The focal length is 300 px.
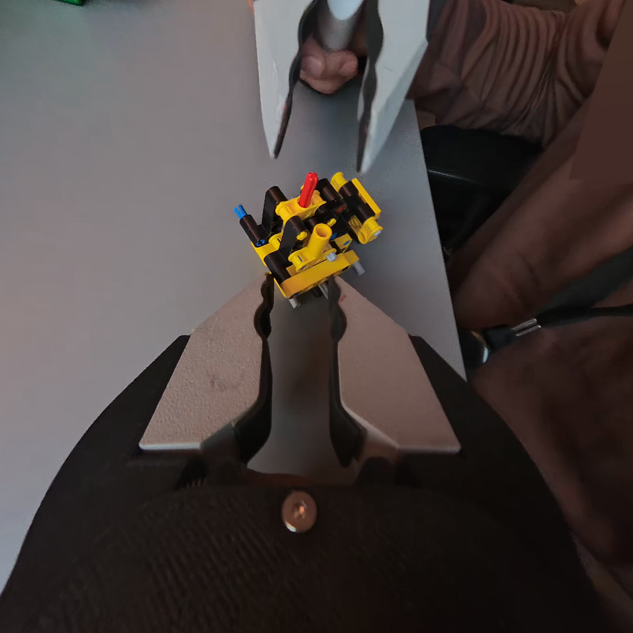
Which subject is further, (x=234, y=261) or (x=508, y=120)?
(x=508, y=120)

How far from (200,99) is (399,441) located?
0.251 metres

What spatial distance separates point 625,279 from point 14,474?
31.1 cm

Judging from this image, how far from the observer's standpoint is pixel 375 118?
0.136m

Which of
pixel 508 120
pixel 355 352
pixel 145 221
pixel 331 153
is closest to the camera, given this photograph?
pixel 355 352

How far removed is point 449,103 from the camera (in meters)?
0.294

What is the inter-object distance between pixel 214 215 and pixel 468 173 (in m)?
0.283

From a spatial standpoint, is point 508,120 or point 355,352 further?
point 508,120

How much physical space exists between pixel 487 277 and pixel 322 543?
0.800 feet

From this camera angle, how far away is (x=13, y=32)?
0.180 meters

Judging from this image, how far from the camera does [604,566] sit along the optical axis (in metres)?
0.171

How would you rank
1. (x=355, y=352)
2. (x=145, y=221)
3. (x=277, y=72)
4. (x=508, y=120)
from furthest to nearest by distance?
(x=508, y=120) > (x=145, y=221) > (x=277, y=72) > (x=355, y=352)

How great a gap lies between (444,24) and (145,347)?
33.0 cm

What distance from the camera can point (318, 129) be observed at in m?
0.223

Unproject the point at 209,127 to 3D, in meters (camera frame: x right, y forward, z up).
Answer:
(-0.076, 0.197, 0.133)

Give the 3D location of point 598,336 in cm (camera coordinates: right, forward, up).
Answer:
(16.3, 18.2, -1.1)

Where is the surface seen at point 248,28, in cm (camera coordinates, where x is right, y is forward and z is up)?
(-6.0, 24.3, 25.0)

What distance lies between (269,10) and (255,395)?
0.163 metres

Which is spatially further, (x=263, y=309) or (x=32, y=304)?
(x=32, y=304)

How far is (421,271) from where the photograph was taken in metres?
0.204

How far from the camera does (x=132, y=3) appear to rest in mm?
216

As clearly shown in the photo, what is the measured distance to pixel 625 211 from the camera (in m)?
0.178

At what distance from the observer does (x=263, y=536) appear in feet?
0.158
